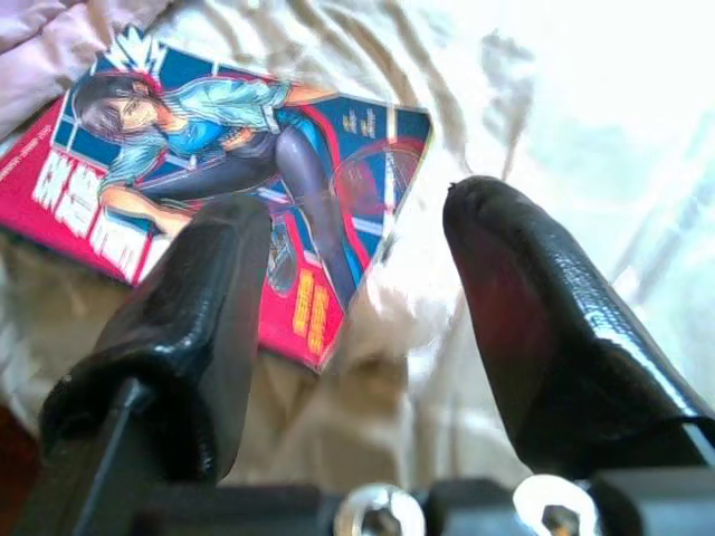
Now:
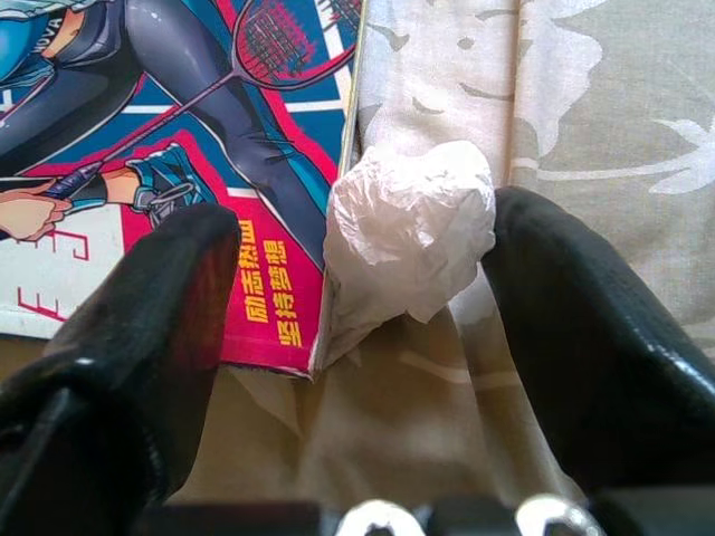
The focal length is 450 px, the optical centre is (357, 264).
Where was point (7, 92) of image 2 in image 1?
[194, 160]
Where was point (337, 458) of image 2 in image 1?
[315, 431]
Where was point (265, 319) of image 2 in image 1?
[304, 335]
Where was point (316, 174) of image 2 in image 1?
[358, 263]
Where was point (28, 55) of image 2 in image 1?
[214, 144]
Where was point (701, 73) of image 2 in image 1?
hidden
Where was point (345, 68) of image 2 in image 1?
[390, 214]
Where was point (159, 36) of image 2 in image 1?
[292, 159]
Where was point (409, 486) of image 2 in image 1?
[352, 459]
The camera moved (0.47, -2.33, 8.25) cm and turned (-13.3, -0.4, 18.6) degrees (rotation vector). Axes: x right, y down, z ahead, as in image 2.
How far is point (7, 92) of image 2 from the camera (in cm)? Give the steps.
Same point in image 1: (194, 160)
Lens distortion: small
Without the rotation = (194, 160) rotated by (13.3, 0.4, -18.6) degrees = (142, 108)
Parallax in x = 142 - 7 = 135 px
Pixels from centre = 142 - 357 = -215 px
Depth = (focal length · move right - pixels from centre · move ahead) / parallax = (450 · 0.47 - (-215) · 8.25) / 135 = (211.5 - (-1773.75)) / 135 = 1985.25 / 135 = 14.7 cm
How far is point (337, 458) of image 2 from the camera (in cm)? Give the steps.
Same point in image 1: (315, 431)
Lens distortion: small
Without the rotation = (315, 431) rotated by (13.3, 0.4, -18.6) degrees = (356, 325)
Parallax in y = 325 - 458 = -133 px
Pixels from centre = 325 - 264 = 61 px
Depth = (focal length · move down - pixels from centre · move ahead) / parallax = (450 · (-2.33) - 61 · 8.25) / (-133) = (-1048.5 - 503.25) / (-133) = -1551.75 / (-133) = 11.7 cm
